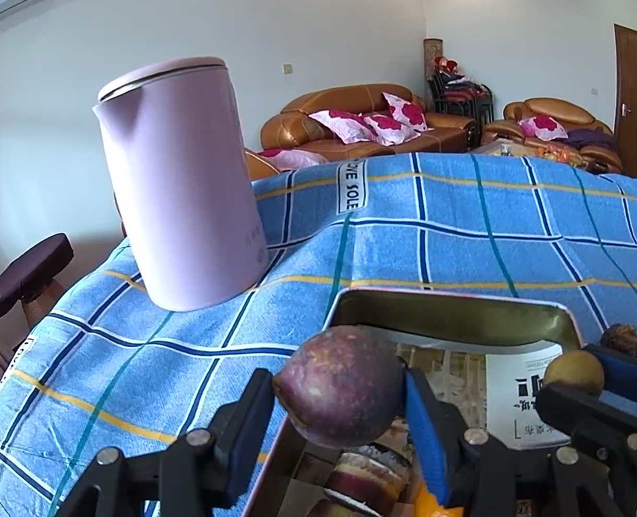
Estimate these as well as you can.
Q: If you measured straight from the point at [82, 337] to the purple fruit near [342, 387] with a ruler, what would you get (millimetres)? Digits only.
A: 268
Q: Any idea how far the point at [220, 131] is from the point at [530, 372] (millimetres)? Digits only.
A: 289
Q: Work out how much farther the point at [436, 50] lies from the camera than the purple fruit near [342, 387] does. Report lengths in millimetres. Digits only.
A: 3334
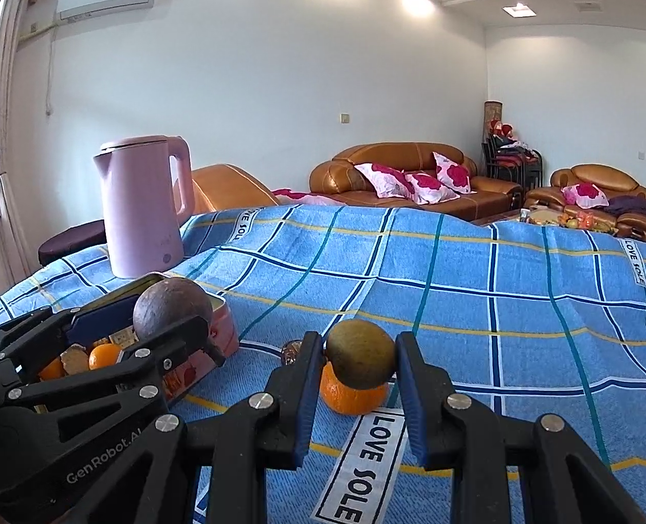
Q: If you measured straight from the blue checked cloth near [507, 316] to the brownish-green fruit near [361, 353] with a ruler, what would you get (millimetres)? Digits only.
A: 251
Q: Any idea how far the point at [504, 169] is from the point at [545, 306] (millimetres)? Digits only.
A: 3740
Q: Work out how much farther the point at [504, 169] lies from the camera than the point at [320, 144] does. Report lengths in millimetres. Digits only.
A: 626
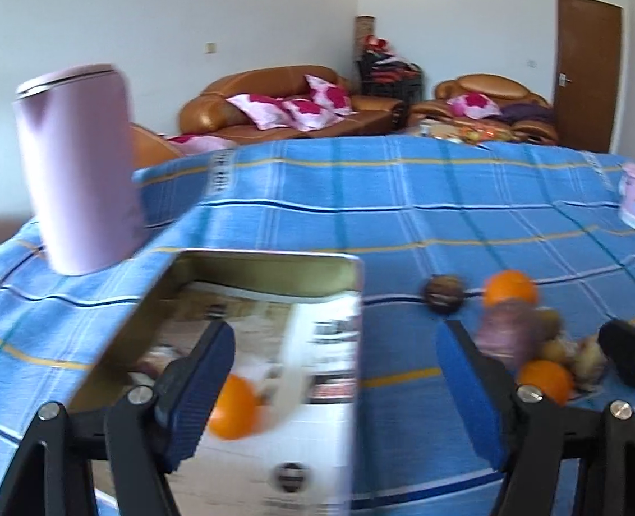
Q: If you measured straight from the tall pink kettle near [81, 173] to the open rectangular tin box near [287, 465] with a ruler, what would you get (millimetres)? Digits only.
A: 312
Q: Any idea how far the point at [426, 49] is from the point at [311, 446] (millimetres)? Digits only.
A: 4504
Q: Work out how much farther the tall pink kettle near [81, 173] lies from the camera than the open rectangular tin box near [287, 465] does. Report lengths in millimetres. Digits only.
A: 113
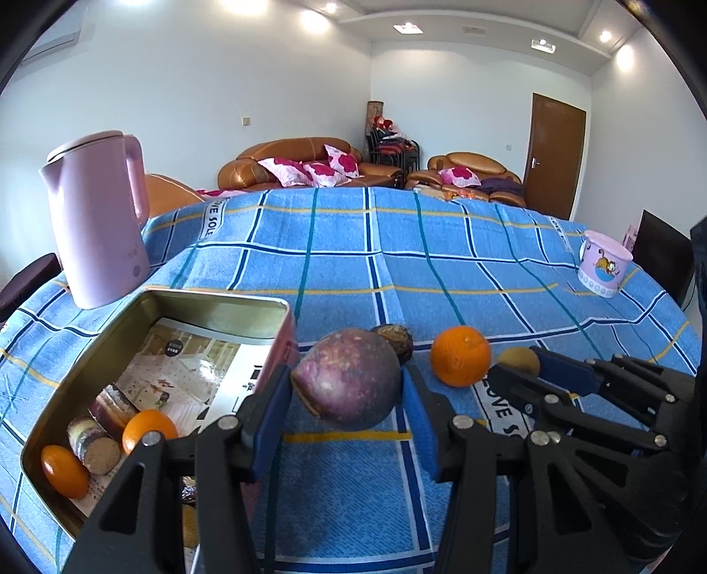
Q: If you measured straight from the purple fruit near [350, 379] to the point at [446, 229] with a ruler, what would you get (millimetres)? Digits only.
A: 334
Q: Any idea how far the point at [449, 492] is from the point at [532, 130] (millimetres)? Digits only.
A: 4455
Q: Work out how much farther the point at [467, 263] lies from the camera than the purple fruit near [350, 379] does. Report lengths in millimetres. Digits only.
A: 235
